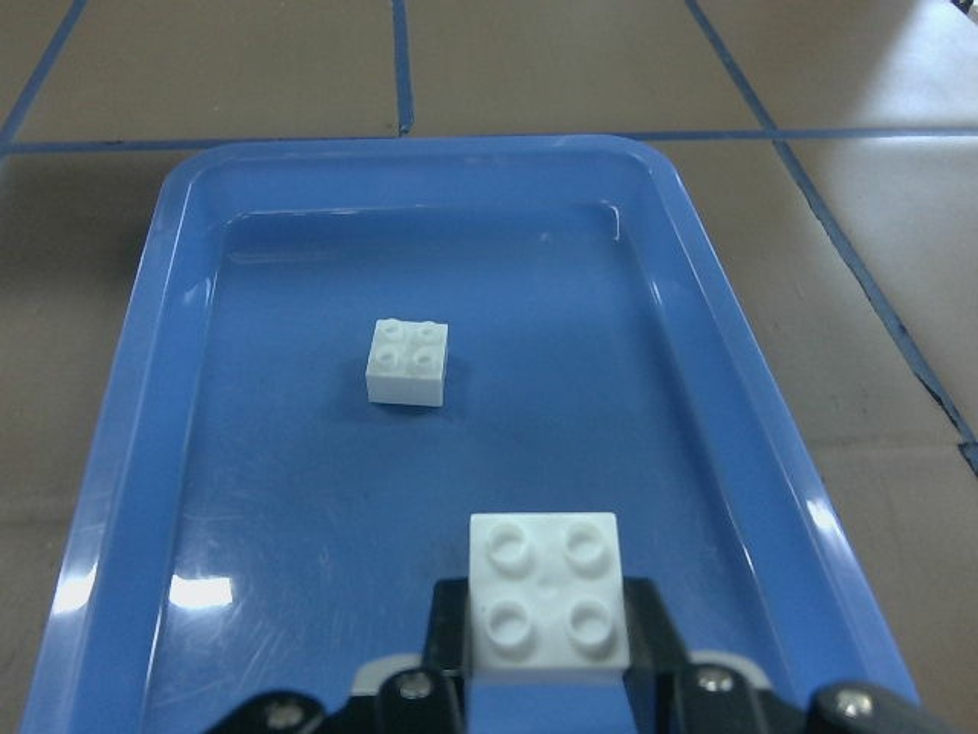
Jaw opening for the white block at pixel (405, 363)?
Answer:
The white block at pixel (405, 363) has a width of 33 millimeters.
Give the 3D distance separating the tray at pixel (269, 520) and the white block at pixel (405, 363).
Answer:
A straight line from the tray at pixel (269, 520) to the white block at pixel (405, 363) would be 82 millimeters long.
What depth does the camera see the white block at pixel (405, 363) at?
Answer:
In this image, the depth of the white block at pixel (405, 363) is roughly 299 millimeters.
